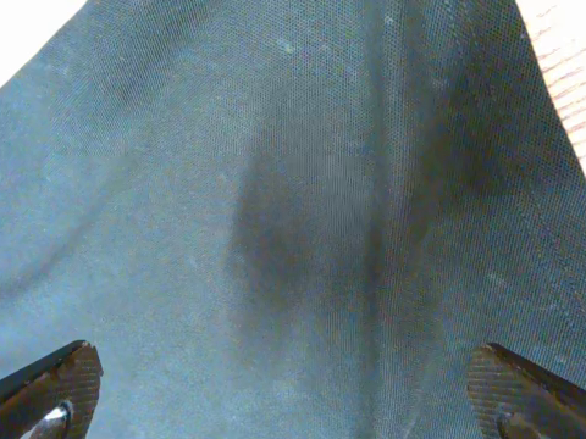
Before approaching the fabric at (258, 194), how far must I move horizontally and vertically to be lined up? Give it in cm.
That's 1.0 cm to the left and 1.7 cm up.
